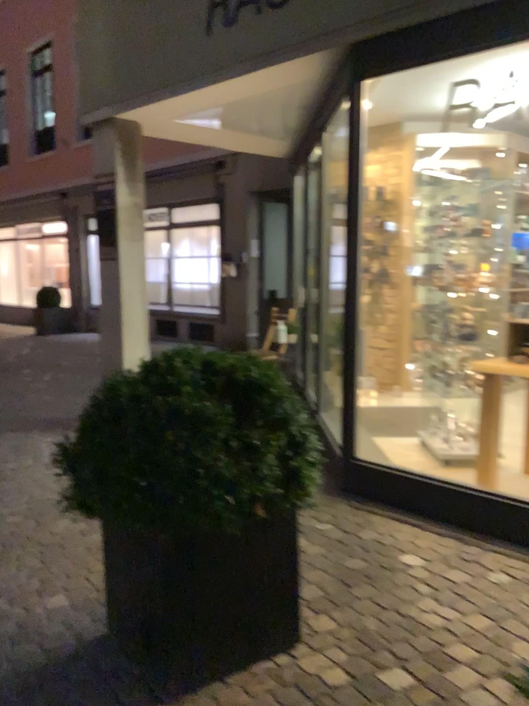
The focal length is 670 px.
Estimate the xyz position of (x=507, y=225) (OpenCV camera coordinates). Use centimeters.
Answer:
(146, -76, 402)

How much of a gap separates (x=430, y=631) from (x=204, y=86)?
3.40m

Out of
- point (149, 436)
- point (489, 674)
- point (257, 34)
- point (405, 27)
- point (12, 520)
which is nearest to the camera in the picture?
point (149, 436)

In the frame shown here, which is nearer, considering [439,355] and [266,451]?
[266,451]

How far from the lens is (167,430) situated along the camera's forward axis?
73.5 inches

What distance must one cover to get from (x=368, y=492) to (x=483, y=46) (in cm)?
228

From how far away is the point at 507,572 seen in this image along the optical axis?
274 centimetres

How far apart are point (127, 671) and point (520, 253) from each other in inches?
123

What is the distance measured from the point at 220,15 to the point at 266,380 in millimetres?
2816

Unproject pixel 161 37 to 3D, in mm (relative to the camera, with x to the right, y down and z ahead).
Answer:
(-684, -2094, 4424)

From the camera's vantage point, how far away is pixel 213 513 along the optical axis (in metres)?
1.82

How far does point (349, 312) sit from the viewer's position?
3.58m

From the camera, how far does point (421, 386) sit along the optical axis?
4.49m

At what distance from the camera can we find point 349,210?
359 cm

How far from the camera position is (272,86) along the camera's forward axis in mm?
4139

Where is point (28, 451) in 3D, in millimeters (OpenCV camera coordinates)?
(-1705, 714, 4769)

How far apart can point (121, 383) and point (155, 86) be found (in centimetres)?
320

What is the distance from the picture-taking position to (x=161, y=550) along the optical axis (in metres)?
1.94

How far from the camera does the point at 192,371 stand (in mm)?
2058

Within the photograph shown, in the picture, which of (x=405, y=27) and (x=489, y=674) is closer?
(x=489, y=674)

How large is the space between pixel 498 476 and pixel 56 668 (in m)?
2.56

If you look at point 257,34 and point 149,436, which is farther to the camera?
point 257,34

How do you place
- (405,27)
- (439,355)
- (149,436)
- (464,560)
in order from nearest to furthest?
(149,436)
(464,560)
(405,27)
(439,355)
